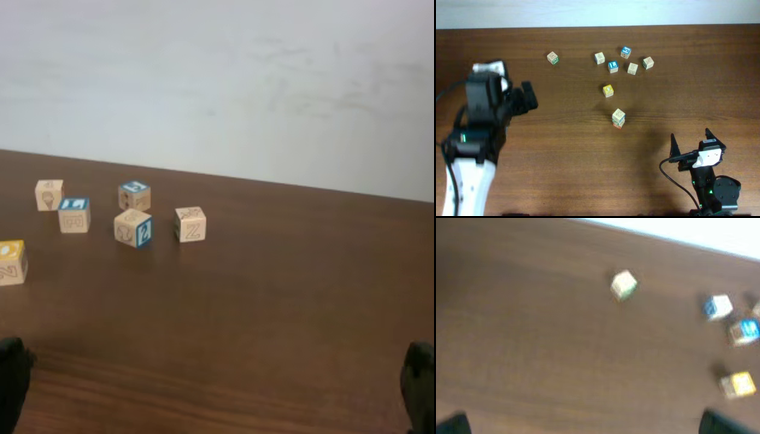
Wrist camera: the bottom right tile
- How much is the width of the green-marked block at (x=624, y=284) (centimeters)? Round it. Tell me briefly.
- The green-marked block at (x=624, y=284): about 5 cm.
- I'd like the distance from the camera to the green-marked block at (x=624, y=284). Use centimeters. Round it. Tell me briefly.
- Depth: 41 cm.
